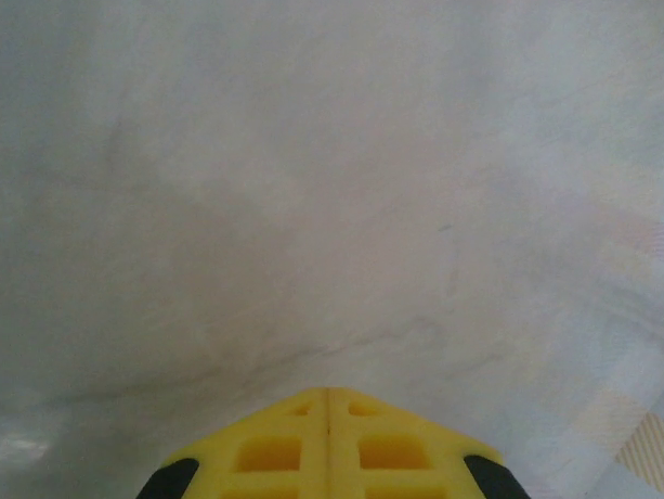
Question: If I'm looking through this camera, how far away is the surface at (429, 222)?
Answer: 10.9 centimetres

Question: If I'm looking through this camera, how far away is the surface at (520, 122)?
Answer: 11.5 centimetres

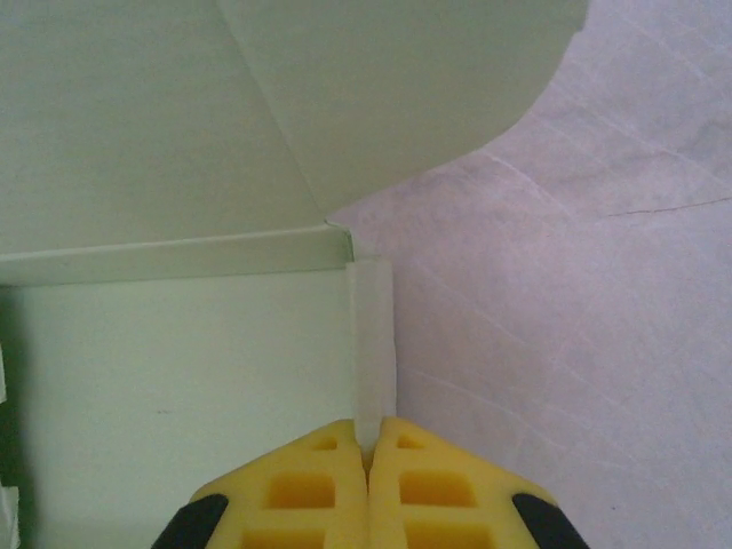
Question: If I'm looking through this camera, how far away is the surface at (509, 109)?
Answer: 11.7 centimetres

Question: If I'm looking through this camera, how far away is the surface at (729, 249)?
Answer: 10.8 centimetres

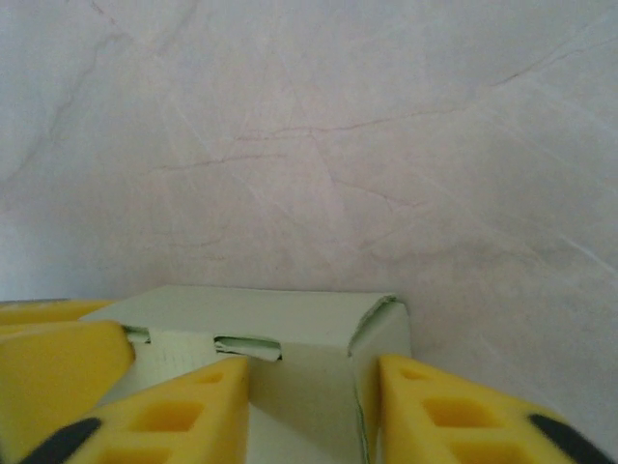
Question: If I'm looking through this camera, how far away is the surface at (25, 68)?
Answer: 19.1 centimetres

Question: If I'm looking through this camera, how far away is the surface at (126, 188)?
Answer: 16.6 centimetres

